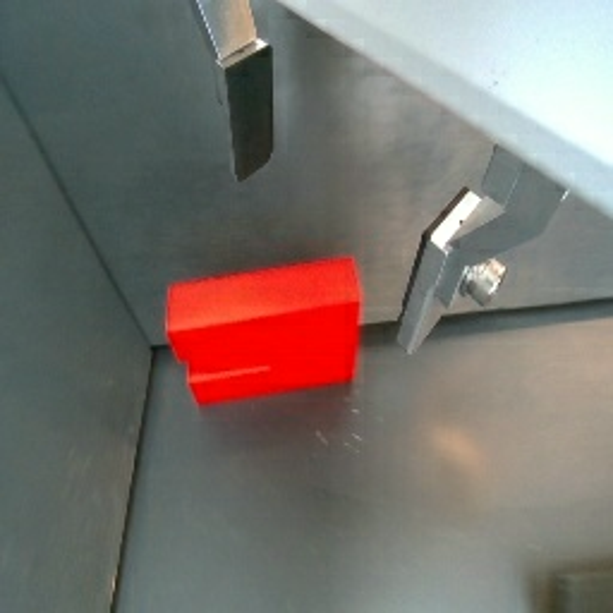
[request] How long is the red block from one end to the other, in cm? A rough figure will do.
[reply] 10
